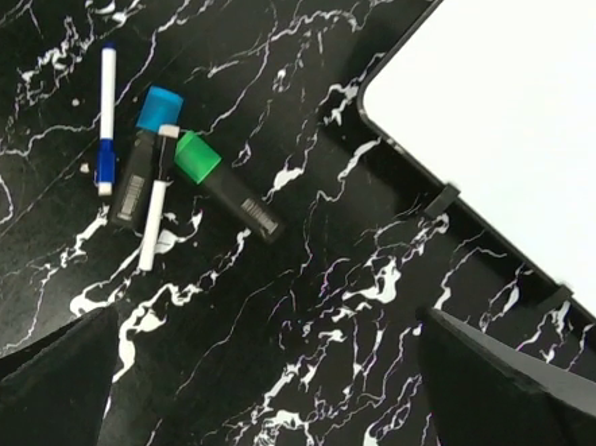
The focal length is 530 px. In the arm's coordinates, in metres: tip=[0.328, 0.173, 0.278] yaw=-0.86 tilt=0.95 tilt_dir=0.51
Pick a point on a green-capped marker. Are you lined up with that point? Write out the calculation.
Green-capped marker: pixel (197, 158)
Spot straight below the gripper: (176, 294)
Gap right in the image ≈ 0.014 m
Gap up in the image ≈ 0.102 m
Image right, in the arm's axes = (cos(yaw), sin(yaw)) = (cos(-0.86), sin(-0.86)) = (0.652, -0.758)
Image up, in the arm's axes = (-sin(yaw), cos(yaw)) = (0.758, 0.652)
Move = gap right × image right + gap up × image up = 0.014 × (0.652, -0.758) + 0.102 × (0.758, 0.652) = (0.086, 0.056) m
Target = tip + move = (0.328, 0.173) + (0.086, 0.056) = (0.414, 0.229) m
Length of the move = √(0.086² + 0.056²) = 0.103 m
Lined up (within 0.02 m)? 0.103 ≥ 0.02, so no
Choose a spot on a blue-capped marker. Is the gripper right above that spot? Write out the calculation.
Blue-capped marker: pixel (109, 55)
Spot straight below the gripper: (176, 294)
Gap right in the image ≈ -0.049 m
Gap up in the image ≈ 0.177 m
Image right, in the arm's axes = (cos(yaw), sin(yaw)) = (cos(-0.86), sin(-0.86)) = (0.652, -0.758)
Image up, in the arm's axes = (-sin(yaw), cos(yaw)) = (0.758, 0.652)
Move = gap right × image right + gap up × image up = -0.049 × (0.652, -0.758) + 0.177 × (0.758, 0.652) = (0.102, 0.153) m
Target = tip + move = (0.328, 0.173) + (0.102, 0.153) = (0.430, 0.326) m
Length of the move = √(0.102² + 0.153²) = 0.184 m
Lined up (within 0.02 m)? 0.184 ≥ 0.02, so no
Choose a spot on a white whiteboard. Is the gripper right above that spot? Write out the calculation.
White whiteboard: pixel (531, 109)
Spot straight below the gripper: (176, 294)
Gap right in the image ≈ 0.259 m
Gap up in the image ≈ 0.137 m
Image right, in the arm's axes = (cos(yaw), sin(yaw)) = (cos(-0.86), sin(-0.86)) = (0.652, -0.758)
Image up, in the arm's axes = (-sin(yaw), cos(yaw)) = (0.758, 0.652)
Move = gap right × image right + gap up × image up = 0.259 × (0.652, -0.758) + 0.137 × (0.758, 0.652) = (0.273, -0.107) m
Target = tip + move = (0.328, 0.173) + (0.273, -0.107) = (0.601, 0.066) m
Length of the move = √(0.273² + (-0.107)²) = 0.293 m
Lined up (within 0.02 m)? 0.293 ≥ 0.02, so no
